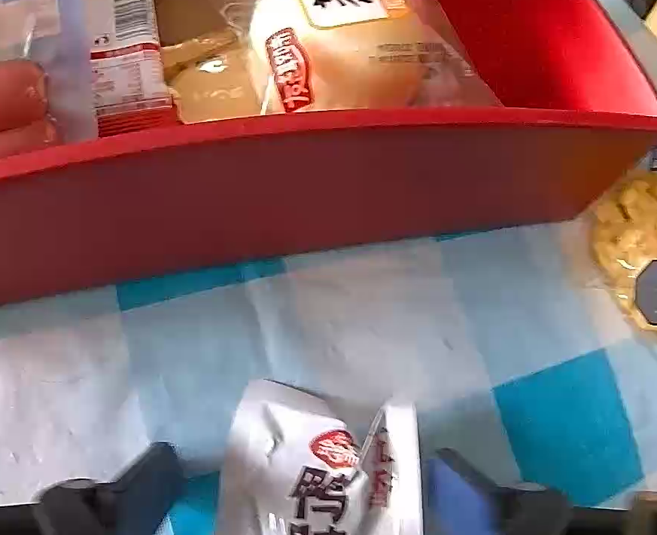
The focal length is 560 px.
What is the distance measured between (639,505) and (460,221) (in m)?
0.126

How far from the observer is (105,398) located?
156mm

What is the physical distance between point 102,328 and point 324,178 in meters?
0.082

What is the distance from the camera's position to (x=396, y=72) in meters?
0.157

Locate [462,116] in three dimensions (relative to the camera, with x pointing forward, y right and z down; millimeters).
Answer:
(137, 34, -39)

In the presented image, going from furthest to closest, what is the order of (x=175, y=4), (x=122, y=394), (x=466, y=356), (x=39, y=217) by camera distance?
(x=175, y=4), (x=466, y=356), (x=122, y=394), (x=39, y=217)

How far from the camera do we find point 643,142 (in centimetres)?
16.5

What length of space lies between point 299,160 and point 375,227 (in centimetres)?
5.3

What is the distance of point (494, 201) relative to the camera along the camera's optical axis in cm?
18.5

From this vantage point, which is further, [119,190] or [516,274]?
[516,274]

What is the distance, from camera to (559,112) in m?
0.147

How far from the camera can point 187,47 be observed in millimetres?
207

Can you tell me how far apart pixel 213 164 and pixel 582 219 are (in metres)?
0.163

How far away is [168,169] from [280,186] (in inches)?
1.25

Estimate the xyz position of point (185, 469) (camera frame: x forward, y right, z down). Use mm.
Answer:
(153, -42, 58)

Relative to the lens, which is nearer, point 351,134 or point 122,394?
point 351,134

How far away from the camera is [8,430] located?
0.146 meters

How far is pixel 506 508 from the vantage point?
9.8cm

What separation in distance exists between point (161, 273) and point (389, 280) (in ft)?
0.249

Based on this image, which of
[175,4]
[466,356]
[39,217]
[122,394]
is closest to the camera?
[39,217]

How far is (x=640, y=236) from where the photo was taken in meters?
0.190

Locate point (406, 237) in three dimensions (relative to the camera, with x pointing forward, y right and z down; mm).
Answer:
(199, 28, -11)
